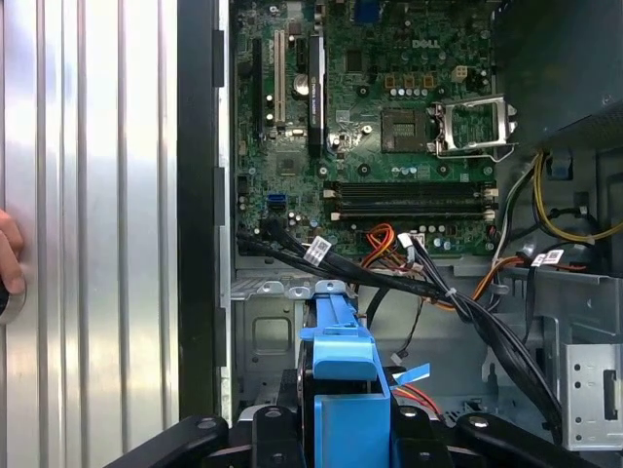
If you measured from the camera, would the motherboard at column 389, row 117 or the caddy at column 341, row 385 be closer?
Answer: The caddy
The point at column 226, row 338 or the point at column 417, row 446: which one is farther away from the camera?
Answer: The point at column 226, row 338
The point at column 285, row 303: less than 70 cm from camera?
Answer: Yes
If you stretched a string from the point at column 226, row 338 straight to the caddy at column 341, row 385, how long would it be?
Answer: 10.9 cm
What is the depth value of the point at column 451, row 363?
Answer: 38.0 cm
